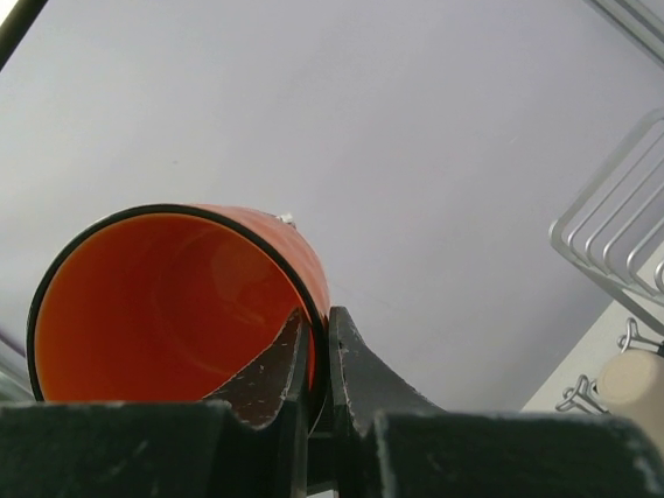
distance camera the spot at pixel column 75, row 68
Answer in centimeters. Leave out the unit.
67.9

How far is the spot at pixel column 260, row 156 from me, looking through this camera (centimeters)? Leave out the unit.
69.4

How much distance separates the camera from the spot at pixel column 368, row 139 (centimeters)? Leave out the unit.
69.0

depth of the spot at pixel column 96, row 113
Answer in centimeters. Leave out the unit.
68.7

